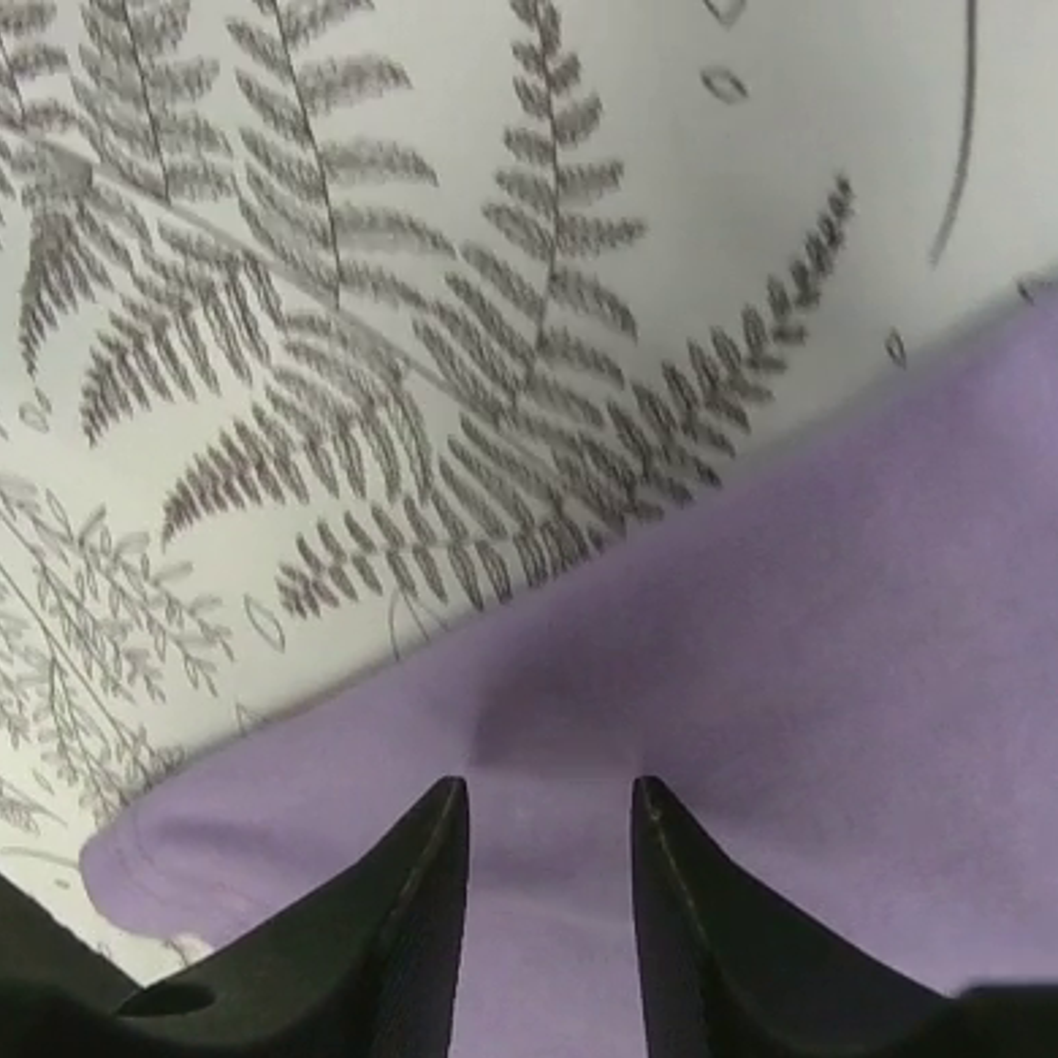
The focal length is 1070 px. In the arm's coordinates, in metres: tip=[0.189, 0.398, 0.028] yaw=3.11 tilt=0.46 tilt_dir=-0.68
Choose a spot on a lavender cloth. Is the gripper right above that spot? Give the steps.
Lavender cloth: at (1034, 676)
Spot straight below the gripper: (573, 758)
Error right in the picture ≈ 0.057 m
Error up in the picture ≈ 0.030 m
Picture right, in the arm's axes = (cos(yaw), sin(yaw)) = (cos(3.11), sin(3.11)) = (-1.000, 0.032)
Picture up, in the arm's axes = (-sin(yaw), cos(yaw)) = (-0.032, -1.000)
Move = error right × picture right + error up × picture up = 0.057 × (-1.000, 0.032) + 0.030 × (-0.032, -1.000) = (-0.058, -0.028) m
New position = tip + move = (0.189, 0.398) + (-0.058, -0.028) = (0.131, 0.370) m
Length of the move = √((-0.058)² + (-0.028)²) = 0.064 m
Lined up (within 0.02 m)? 0.064 ≥ 0.02, so no
